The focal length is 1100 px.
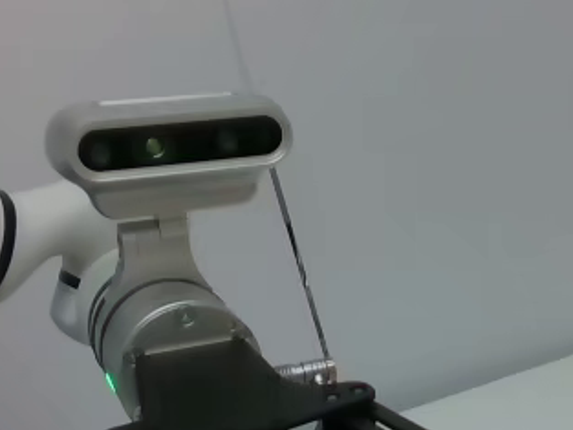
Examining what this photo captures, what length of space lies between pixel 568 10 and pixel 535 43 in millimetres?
36

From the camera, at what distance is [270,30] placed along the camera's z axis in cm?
86.1

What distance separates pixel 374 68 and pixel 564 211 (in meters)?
0.192

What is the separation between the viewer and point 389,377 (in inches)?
35.27

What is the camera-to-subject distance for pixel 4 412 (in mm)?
858

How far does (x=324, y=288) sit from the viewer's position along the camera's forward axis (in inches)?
34.86

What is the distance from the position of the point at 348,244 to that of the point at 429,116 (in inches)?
4.70

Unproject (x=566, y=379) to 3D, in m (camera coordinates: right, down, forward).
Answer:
(0.214, 0.126, 0.827)

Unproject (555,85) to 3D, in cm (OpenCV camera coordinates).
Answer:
(21.3, -10.4, 87.5)

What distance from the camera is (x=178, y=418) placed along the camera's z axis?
377mm

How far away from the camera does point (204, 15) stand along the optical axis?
0.856 meters

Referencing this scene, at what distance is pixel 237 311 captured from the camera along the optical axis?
0.883m

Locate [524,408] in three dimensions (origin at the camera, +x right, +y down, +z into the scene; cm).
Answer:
(17.3, 14.1, 78.8)

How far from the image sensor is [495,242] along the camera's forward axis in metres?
0.887

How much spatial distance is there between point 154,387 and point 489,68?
0.546 meters

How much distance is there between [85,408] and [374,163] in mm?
294

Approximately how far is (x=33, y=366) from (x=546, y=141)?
0.435 meters

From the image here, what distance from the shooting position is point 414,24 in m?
0.865
